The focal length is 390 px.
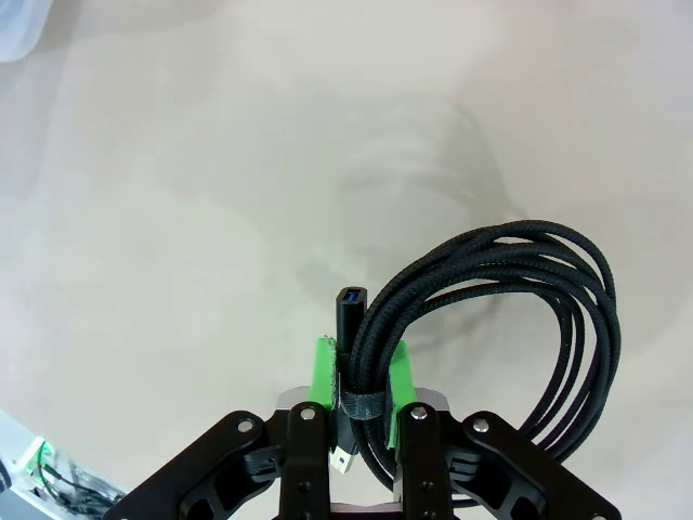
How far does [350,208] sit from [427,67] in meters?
0.081

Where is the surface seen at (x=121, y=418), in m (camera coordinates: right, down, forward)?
(-0.179, 0.120, 0.258)

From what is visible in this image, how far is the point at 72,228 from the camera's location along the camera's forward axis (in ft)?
0.695

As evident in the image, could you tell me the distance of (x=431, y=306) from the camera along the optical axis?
0.442ft

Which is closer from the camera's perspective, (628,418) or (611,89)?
(611,89)

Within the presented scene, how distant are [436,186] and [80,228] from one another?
0.713 feet

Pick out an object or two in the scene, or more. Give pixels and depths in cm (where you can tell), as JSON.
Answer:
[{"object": "coiled black cable", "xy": [510, 315]}, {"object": "USB plug", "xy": [349, 306], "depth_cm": 13.6}]

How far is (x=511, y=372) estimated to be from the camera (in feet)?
0.725

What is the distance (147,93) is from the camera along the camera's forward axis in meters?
0.184

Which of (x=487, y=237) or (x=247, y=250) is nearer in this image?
(x=487, y=237)

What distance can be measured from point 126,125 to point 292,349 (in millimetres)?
164

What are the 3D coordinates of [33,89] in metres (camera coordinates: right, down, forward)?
(-0.213, -0.120, 0.183)

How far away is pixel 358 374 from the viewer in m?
0.132

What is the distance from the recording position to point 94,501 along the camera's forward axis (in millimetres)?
492

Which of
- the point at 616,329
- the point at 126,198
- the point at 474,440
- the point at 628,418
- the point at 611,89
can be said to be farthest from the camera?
the point at 628,418

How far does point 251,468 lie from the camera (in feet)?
0.303

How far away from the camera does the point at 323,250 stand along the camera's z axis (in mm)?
205

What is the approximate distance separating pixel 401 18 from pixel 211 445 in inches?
7.63
